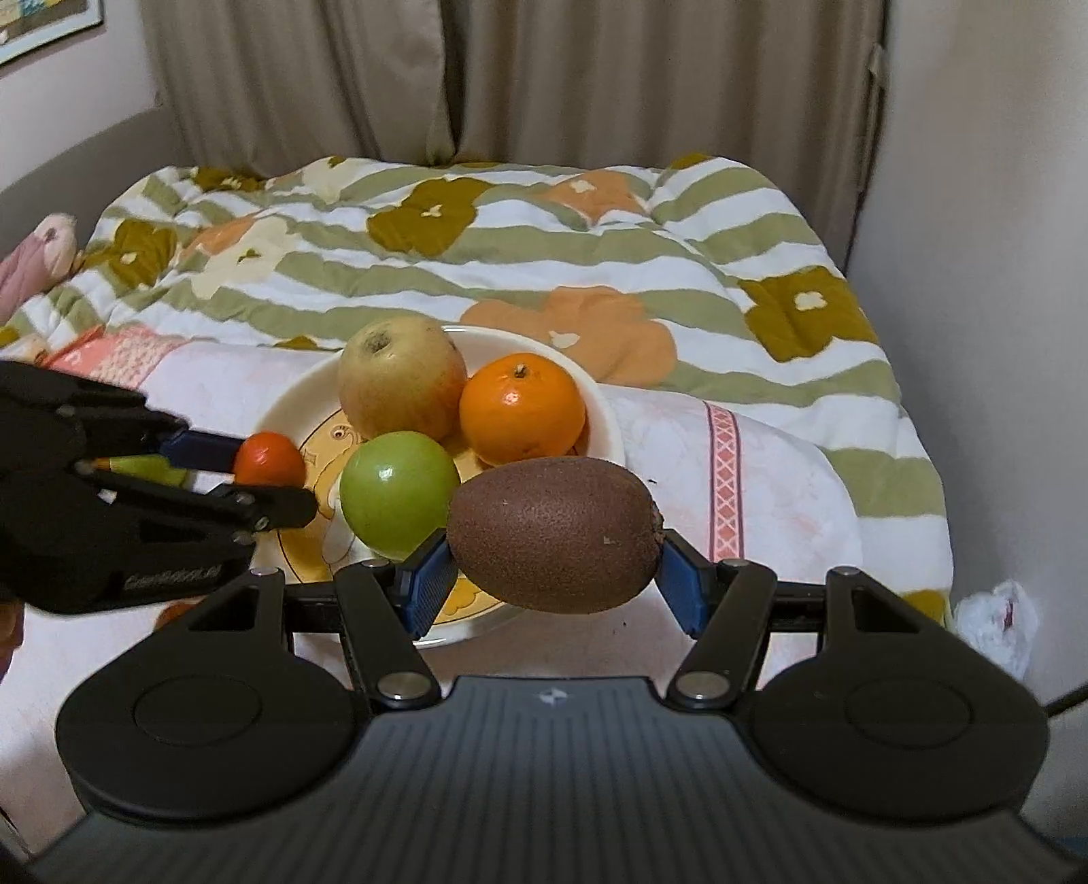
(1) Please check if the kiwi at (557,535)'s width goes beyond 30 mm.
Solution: Yes
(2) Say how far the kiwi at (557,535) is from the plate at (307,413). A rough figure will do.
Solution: 219 mm
